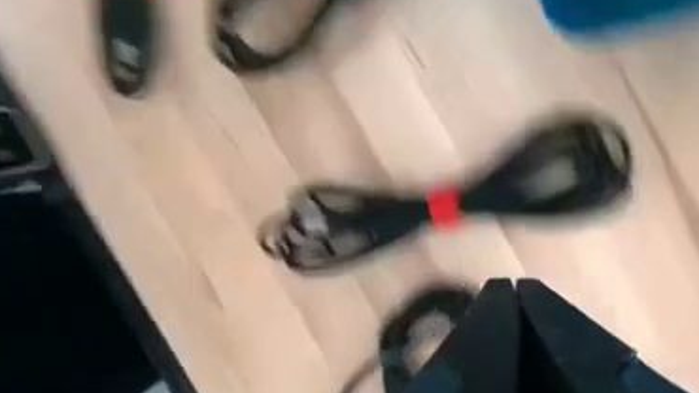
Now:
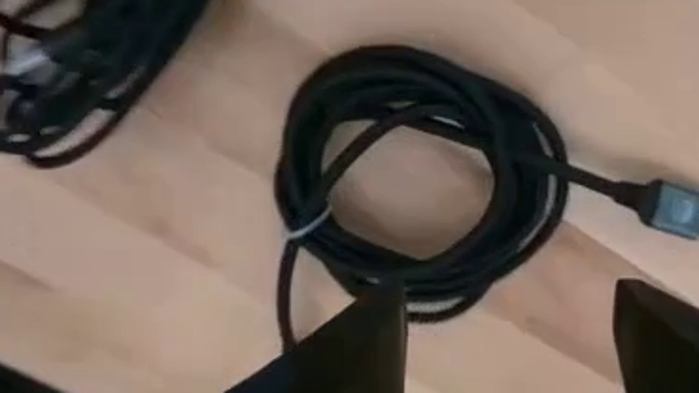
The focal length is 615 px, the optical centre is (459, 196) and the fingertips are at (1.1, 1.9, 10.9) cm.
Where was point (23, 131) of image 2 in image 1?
[289, 249]
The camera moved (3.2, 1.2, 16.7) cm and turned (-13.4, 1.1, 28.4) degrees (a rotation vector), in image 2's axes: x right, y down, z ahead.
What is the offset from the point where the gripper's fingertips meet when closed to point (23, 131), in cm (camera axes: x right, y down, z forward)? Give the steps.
Match in image 1: (289, 249)
Lens distortion: small
Without the rotation = (289, 249) rotated by (13.4, -1.1, -28.4) degrees = (289, 188)
Shift in x = 289 - 23 = 266 px
Pixels from centre = 289 - 459 = -170 px
Depth = (focal length * move right - pixels from centre * move ahead) / shift = (615 * 3.2 - (-170) * 16.7) / 266 = (1968 - (-2839)) / 266 = 4807 / 266 = 18.1 cm
Right of the camera ~ -13.0 cm
Down from the camera ~ -2.0 cm
From the fingertips = (right, down, depth) - fingertips = (-13.0, -2.0, 18.1) - (1.1, 1.9, 10.9) = (-14.1, -3.9, 7.2) cm
Between the fingers? no
